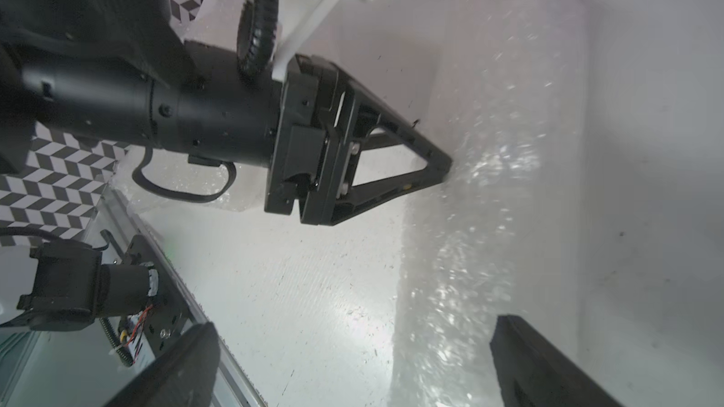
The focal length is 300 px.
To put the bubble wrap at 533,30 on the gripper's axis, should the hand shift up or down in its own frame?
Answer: Up
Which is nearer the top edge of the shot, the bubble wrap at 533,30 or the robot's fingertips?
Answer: The bubble wrap at 533,30
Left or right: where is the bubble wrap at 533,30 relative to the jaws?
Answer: Right
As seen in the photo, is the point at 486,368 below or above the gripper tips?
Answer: Below
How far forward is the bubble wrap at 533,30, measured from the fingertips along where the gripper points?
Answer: 155 mm
